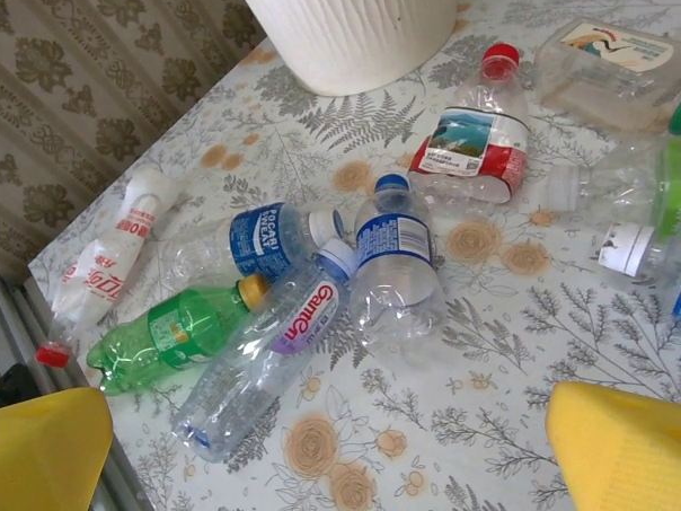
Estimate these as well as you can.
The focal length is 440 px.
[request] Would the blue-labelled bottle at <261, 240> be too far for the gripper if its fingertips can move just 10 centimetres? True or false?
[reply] true
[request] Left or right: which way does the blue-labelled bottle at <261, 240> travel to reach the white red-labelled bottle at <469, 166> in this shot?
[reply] right
